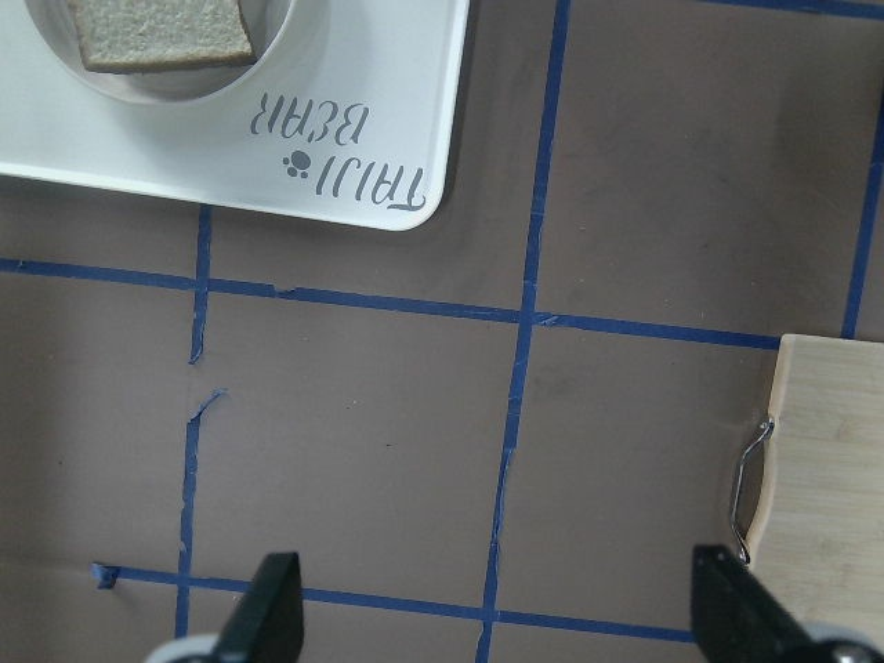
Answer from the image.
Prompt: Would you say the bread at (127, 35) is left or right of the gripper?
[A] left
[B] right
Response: A

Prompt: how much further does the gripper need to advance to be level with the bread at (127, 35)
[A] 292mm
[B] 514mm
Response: A

